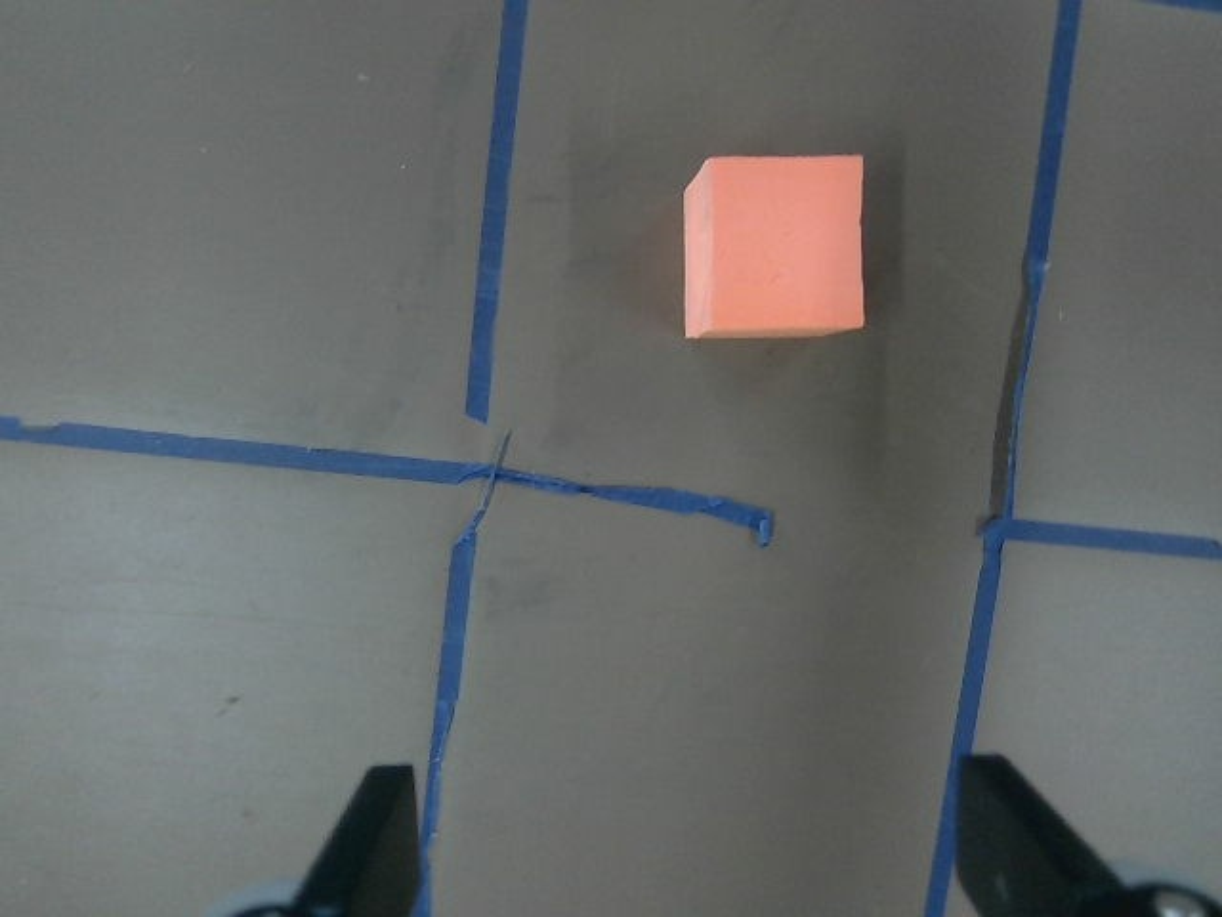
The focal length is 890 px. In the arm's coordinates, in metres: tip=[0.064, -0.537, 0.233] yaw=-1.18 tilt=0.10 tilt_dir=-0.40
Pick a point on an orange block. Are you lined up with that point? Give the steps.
Orange block: pixel (770, 220)
Going straight down, the gripper lands at: (611, 573)
Error right in the picture: about 0.058 m
Error up in the picture: about 0.138 m
Picture right, in the arm's axes = (cos(yaw), sin(yaw)) = (cos(-1.18), sin(-1.18)) = (0.381, -0.925)
Picture up, in the arm's axes = (-sin(yaw), cos(yaw)) = (0.925, 0.381)
Move = error right * picture right + error up * picture up = 0.058 * (0.381, -0.925) + 0.138 * (0.925, 0.381) = (0.150, -0.001) m
New position = tip + move = (0.064, -0.537) + (0.150, -0.001) = (0.214, -0.538) m
Distance to move = sqrt(0.150^2 + (-0.001)^2) = 0.150 m
Lined up (within 0.02 m)? 0.150 >= 0.02, so no
